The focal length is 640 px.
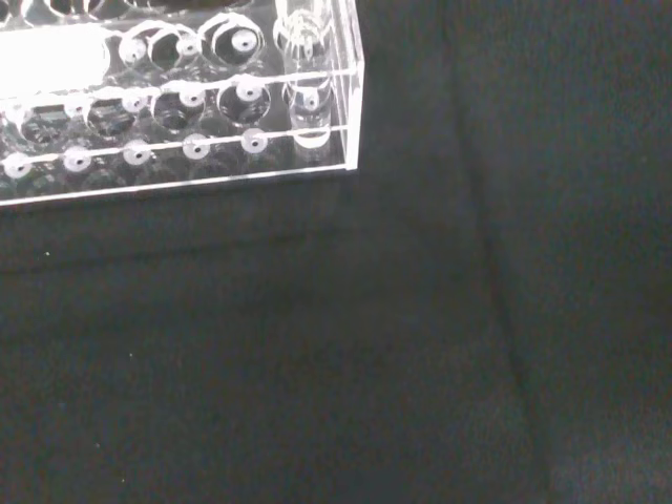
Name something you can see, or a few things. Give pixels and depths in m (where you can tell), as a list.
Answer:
- rack [201,105]
- tube [306,58]: 0.213 m

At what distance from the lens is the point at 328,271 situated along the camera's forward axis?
25.4 cm

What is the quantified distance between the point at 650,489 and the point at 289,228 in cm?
16.4

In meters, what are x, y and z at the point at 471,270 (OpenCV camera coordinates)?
(0.053, 0.007, 0.255)

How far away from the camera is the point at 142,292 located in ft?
0.822

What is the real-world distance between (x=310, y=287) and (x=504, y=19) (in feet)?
0.501

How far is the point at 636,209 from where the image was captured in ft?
0.865

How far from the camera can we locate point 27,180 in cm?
26.3

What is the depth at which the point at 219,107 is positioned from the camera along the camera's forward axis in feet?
0.785

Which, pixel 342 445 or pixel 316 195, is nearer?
pixel 342 445

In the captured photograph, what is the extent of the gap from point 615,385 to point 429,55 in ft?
0.518

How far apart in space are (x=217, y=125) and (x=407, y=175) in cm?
8.1

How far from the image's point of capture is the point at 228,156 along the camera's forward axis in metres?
0.267

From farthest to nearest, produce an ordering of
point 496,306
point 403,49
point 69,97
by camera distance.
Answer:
point 403,49, point 496,306, point 69,97

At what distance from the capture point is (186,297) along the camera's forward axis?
0.250 m

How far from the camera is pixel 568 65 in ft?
0.934

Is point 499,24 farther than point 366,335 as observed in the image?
Yes

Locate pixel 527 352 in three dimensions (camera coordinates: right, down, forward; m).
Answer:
(0.072, 0.038, 0.245)
